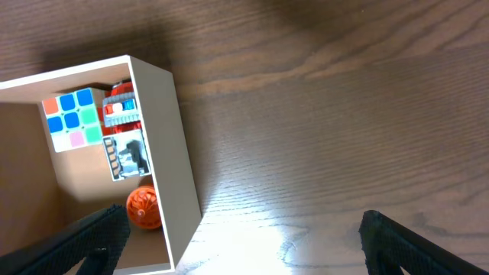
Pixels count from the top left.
Q: If the photo is revealed on screen with an upward wipe, which of the colourful puzzle cube at (x=70, y=109) or the round orange lattice toy at (x=141, y=205) shows up first?
A: The round orange lattice toy
Q: Would a rule saying the gripper must be to the right of the colourful puzzle cube at (x=70, y=109), in the camera's view, be satisfied?
A: Yes
